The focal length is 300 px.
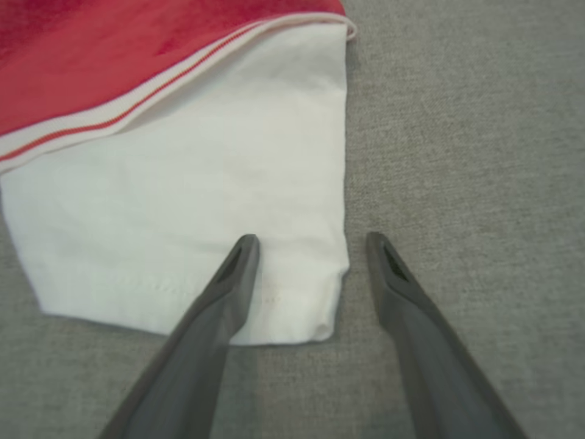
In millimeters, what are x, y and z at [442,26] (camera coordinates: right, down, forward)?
(67, -86, 130)

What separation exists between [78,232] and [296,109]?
95 mm

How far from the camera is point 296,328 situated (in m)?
0.088

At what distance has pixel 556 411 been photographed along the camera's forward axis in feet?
0.228

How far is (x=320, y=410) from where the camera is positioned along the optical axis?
8.1cm

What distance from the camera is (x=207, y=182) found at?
115 millimetres

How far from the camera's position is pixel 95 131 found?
0.125 metres

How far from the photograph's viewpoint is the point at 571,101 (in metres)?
0.101

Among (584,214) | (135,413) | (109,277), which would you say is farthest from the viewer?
(109,277)

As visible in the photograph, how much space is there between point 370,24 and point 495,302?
12.9cm

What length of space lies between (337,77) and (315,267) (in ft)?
0.249

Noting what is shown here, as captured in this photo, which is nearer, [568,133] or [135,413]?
[135,413]

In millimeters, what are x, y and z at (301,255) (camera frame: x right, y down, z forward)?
(3, 12, 97)

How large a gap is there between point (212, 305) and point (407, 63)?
119 millimetres

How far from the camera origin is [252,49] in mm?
119

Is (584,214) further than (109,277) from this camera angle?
No

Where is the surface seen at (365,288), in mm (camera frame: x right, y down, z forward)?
(22, 21, 90)

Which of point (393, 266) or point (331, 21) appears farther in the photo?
point (331, 21)

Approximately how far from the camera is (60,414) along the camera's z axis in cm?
9.4

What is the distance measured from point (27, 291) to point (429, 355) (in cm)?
13.9

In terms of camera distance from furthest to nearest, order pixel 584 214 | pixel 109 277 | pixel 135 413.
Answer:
pixel 109 277 → pixel 584 214 → pixel 135 413

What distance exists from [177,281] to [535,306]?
0.357 ft

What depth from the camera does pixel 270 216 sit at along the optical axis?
10.6cm
